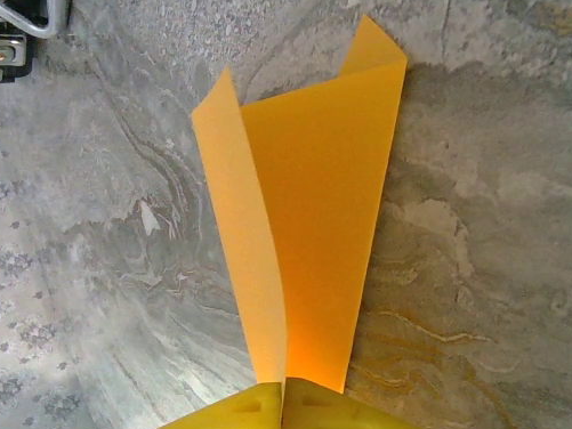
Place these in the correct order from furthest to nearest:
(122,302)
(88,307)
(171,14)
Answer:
(88,307)
(122,302)
(171,14)

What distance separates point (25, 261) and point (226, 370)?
2.007 ft

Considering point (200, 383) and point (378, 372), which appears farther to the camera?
point (200, 383)

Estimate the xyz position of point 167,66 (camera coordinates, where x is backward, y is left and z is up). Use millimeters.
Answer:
(-167, 44, 55)

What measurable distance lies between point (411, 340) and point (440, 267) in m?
0.022

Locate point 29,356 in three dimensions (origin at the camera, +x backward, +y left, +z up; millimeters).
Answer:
(-647, 386, -213)

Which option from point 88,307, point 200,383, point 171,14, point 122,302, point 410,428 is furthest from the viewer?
point 88,307

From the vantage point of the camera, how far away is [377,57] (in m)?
0.092

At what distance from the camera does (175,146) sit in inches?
7.02

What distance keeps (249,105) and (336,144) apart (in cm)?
3.2

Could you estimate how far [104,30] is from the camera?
20.7 cm

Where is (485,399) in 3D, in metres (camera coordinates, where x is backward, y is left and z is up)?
(-0.091, -0.042, -0.039)

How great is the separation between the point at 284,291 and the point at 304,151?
0.040 metres

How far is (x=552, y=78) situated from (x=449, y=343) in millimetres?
56

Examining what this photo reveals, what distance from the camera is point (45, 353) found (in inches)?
25.97

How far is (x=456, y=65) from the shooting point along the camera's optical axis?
0.262 ft

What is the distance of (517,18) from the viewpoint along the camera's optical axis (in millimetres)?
70

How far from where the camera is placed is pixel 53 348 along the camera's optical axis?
2.189ft

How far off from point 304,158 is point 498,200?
0.044 metres

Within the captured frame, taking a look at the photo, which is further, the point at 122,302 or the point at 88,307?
the point at 88,307

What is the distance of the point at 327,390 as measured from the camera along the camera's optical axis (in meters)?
0.084

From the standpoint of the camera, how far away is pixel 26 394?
0.632 meters

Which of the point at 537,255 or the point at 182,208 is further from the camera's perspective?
the point at 182,208
